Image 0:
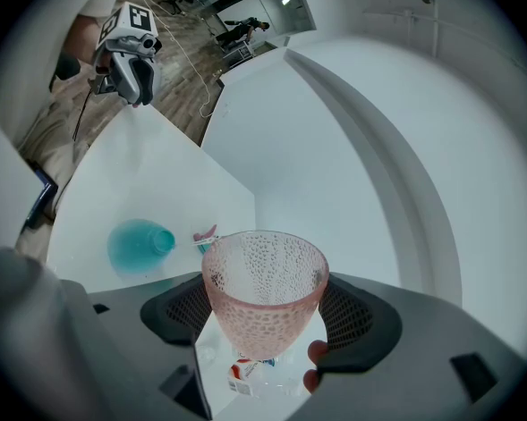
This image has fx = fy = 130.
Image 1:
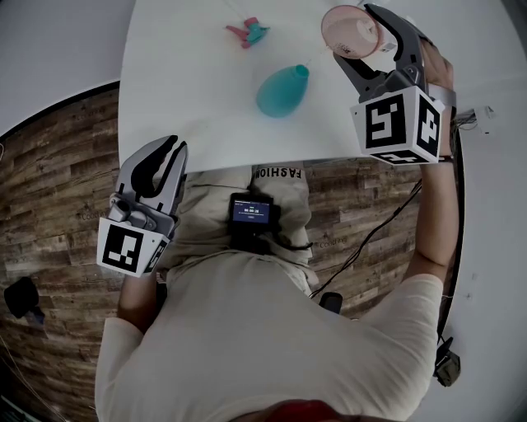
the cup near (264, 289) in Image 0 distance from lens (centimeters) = 11.1
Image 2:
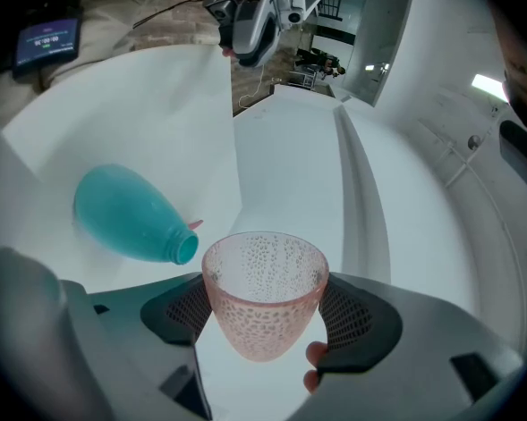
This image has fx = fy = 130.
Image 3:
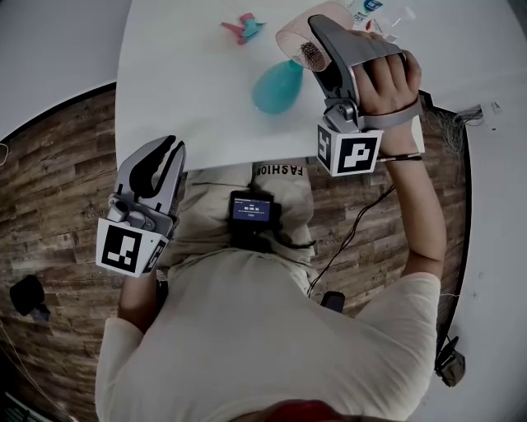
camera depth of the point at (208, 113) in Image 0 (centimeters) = 164.8
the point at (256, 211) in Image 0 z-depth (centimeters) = 72.8
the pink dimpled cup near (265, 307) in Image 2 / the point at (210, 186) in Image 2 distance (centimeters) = 34.0
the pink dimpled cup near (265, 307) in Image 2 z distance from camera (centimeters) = 5.2
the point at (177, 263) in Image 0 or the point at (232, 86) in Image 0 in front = point at (177, 263) in Image 0
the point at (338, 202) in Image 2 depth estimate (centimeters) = 82.7
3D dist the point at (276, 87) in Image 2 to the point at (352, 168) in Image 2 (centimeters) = 249.7
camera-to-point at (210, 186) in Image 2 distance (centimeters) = 34.3
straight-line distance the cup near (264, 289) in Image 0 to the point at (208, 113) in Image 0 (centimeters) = 227.9
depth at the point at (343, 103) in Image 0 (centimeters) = 74.9
